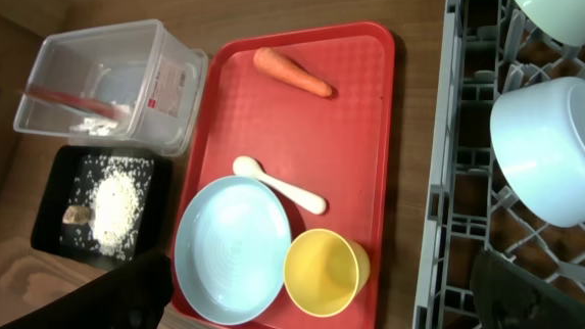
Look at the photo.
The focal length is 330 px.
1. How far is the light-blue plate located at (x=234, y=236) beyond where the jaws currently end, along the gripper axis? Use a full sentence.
The along-axis distance from the fingertips to the light-blue plate located at (x=234, y=236) works out to 0.284 meters.
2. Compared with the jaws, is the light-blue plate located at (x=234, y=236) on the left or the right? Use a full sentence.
To bring the tool in line with the light-blue plate located at (x=234, y=236), nudge it left.
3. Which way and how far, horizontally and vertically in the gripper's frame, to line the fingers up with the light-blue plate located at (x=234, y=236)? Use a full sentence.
The in-plane displacement from the gripper axis to the light-blue plate located at (x=234, y=236) amounts to 0.119 meters to the left and 0.229 meters down.
